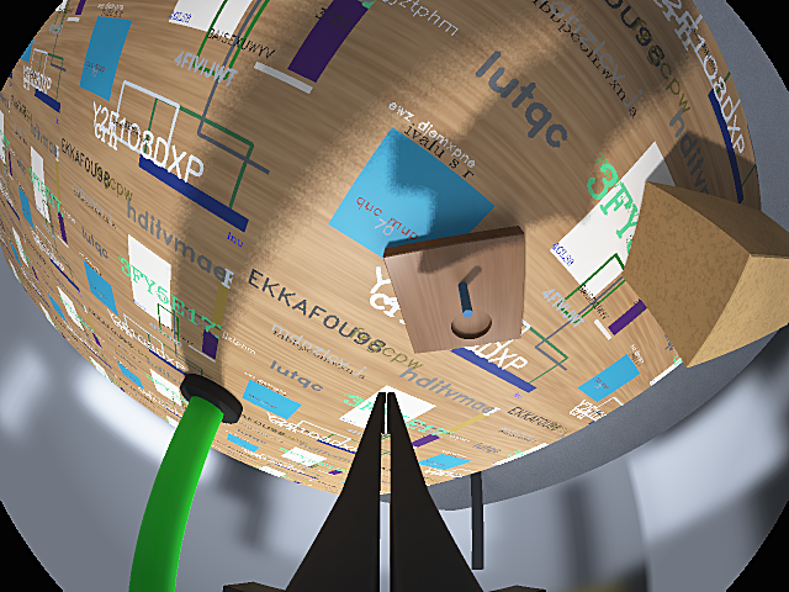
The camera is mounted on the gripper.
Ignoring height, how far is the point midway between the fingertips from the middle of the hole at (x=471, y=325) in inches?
1.9

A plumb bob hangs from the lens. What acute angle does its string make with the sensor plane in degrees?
51

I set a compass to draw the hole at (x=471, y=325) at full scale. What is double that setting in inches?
1.0

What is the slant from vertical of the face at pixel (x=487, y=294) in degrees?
90

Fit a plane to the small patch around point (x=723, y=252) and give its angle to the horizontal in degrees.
90

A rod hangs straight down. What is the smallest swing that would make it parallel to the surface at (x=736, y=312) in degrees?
90

